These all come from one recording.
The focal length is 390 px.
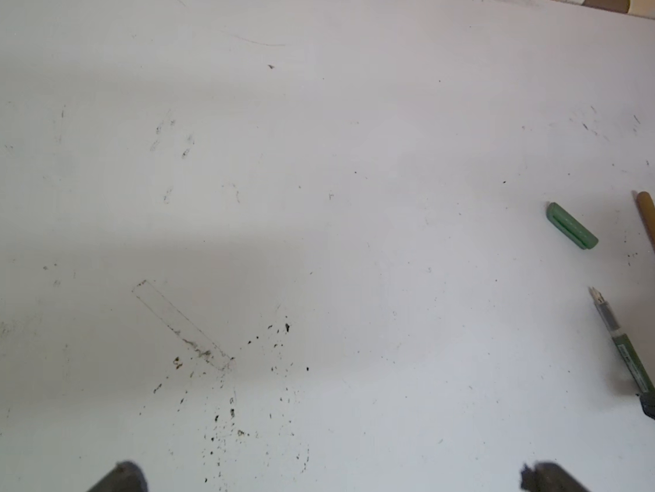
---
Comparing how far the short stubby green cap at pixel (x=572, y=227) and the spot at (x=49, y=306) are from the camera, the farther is the short stubby green cap at pixel (x=572, y=227).
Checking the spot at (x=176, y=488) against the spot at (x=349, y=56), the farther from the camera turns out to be the spot at (x=349, y=56).
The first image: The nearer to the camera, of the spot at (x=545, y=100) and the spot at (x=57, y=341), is the spot at (x=57, y=341).
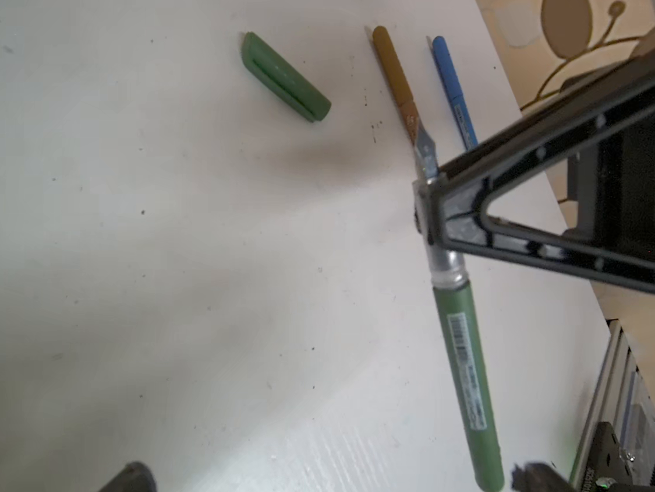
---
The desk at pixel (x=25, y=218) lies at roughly 14 centimetres from the camera.
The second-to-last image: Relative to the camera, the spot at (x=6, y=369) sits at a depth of 25 centimetres.
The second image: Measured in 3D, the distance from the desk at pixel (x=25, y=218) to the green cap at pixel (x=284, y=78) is 14 centimetres.
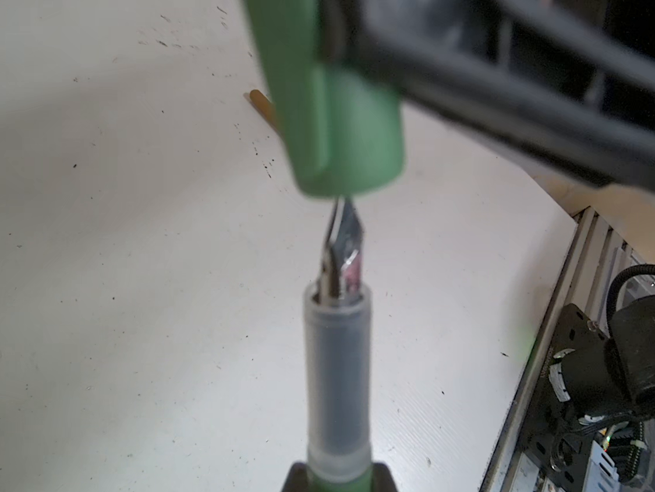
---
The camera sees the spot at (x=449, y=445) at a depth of 32 centimetres.
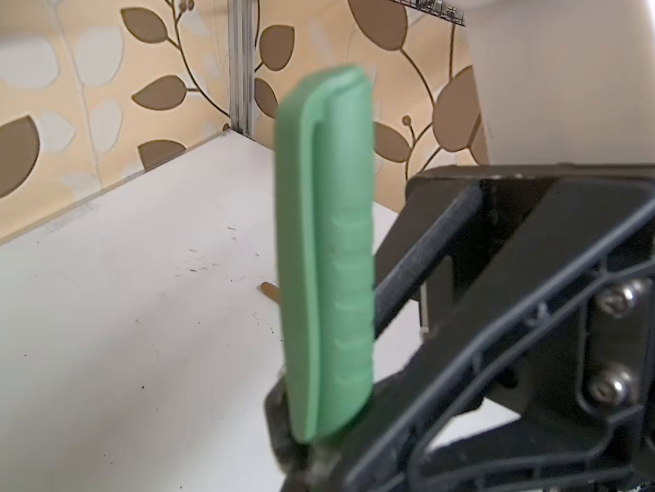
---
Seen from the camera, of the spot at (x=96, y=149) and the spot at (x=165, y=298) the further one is the spot at (x=96, y=149).
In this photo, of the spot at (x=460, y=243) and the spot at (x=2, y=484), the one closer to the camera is the spot at (x=460, y=243).
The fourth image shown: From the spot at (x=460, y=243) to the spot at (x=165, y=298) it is 47 centimetres.
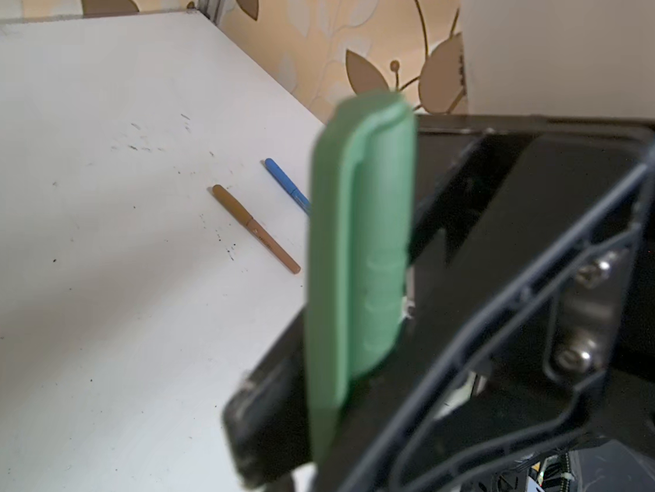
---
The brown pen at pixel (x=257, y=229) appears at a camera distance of 47 centimetres.
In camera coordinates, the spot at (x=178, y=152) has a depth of 50 centimetres.
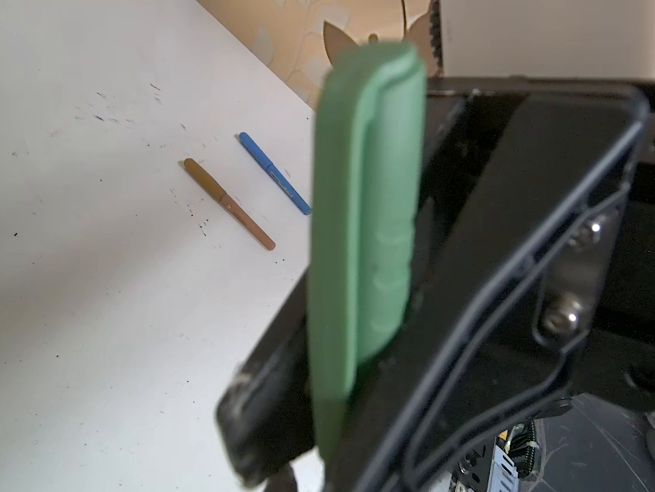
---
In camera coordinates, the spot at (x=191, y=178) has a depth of 46 centimetres.
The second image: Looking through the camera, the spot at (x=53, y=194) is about 14 centimetres away.
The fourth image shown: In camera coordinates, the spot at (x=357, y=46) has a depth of 68 centimetres.
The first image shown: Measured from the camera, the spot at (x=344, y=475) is 27 centimetres away.
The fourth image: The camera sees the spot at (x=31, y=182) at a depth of 57 centimetres.
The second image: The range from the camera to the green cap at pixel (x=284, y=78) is 22 centimetres.
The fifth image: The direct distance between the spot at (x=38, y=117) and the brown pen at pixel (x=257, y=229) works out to 25 centimetres.
